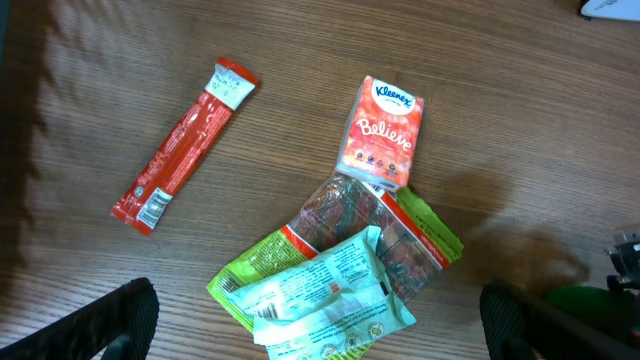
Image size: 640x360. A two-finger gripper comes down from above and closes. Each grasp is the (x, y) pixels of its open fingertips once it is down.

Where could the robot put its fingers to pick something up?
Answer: [[158, 127], [214, 167]]

